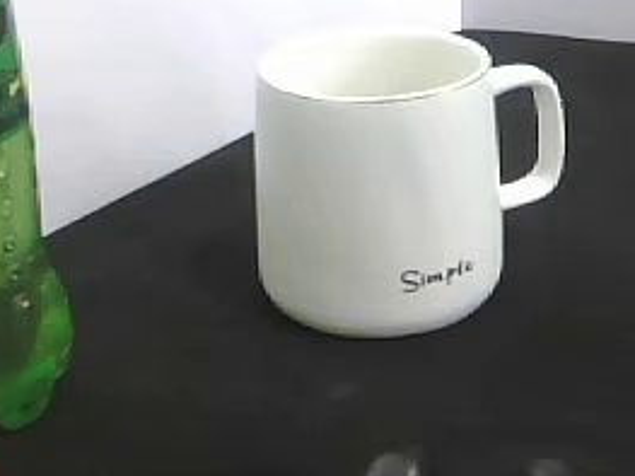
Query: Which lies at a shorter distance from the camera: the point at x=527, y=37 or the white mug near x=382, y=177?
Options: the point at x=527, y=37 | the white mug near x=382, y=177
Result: the white mug near x=382, y=177
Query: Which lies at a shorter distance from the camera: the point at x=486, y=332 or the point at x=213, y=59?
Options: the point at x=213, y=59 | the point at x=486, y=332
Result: the point at x=486, y=332
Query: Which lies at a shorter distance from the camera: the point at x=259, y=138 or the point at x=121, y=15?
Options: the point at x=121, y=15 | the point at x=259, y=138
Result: the point at x=259, y=138
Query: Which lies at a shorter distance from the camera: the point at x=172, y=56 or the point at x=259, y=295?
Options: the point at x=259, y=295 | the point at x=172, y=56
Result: the point at x=259, y=295
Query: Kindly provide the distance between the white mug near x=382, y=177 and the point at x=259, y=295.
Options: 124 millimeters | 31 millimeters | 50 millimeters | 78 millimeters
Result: 78 millimeters
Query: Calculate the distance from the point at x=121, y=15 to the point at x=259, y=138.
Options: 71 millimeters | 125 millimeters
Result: 125 millimeters
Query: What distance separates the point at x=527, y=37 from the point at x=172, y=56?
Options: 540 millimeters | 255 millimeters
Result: 255 millimeters
